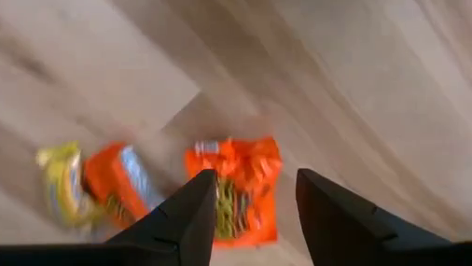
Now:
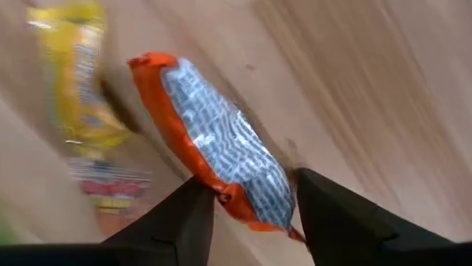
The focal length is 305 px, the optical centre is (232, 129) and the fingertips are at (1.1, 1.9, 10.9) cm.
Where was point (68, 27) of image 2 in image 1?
[62, 162]
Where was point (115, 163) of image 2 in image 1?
[97, 227]
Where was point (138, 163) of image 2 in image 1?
[113, 224]
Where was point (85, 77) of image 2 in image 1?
[74, 185]
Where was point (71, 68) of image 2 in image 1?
[66, 183]
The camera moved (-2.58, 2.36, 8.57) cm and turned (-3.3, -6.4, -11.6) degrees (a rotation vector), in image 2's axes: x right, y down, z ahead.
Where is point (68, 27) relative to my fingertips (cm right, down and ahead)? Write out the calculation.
Match in image 1: (62, 162)
Lens distortion: small
Corrected for the turn = (62, 162) rotated by (3.3, 6.4, 11.6) degrees = (103, 114)
Shift in y = 114 − 27 = 87 px
Pixels from centre = 114 − 129 = -15 px
Depth = (focal length × move down − pixels from centre × move ahead) / shift = (305 × 2.36 − (-15) × 8.57) / 87 = (719.8 − (-128.55)) / 87 = 848.35 / 87 = 9.8 cm
Right of the camera = (x − centre x) × depth / focal length = (68 − 232) × 9.8 / 305 = -5.3 cm
Down from the camera = (y − centre y) × depth / focal length = (27 − 129) × 9.8 / 305 = -3.3 cm
Offset = (right, down, depth) − fingertips = (-5.3, -3.3, 9.8) − (1.1, 1.9, 10.9) = (-6.4, -5.2, -1.1) cm
Between the fingers? no
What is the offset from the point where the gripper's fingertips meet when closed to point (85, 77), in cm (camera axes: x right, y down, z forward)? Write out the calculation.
Match in image 1: (74, 185)
Lens distortion: small
Corrected for the turn = (74, 185) rotated by (3.3, 6.4, 11.6) degrees = (110, 137)
Shift in y = 137 − 77 = 60 px
Pixels from centre = 137 − 129 = 8 px
Depth = (focal length × move down − pixels from centre × move ahead) / shift = (305 × 2.36 − 8 × 8.57) / 60 = (719.8 − 68.56) / 60 = 651.24 / 60 = 10.9 cm
Right of the camera = (x − centre x) × depth / focal length = (85 − 232) × 10.9 / 305 = -5.3 cm
Down from the camera = (y − centre y) × depth / focal length = (77 − 129) × 10.9 / 305 = -1.9 cm
Offset = (right, down, depth) − fingertips = (-5.3, -1.9, 10.9) − (1.1, 1.9, 10.9) = (-6.4, -3.8, 0.0) cm
Between the fingers? no
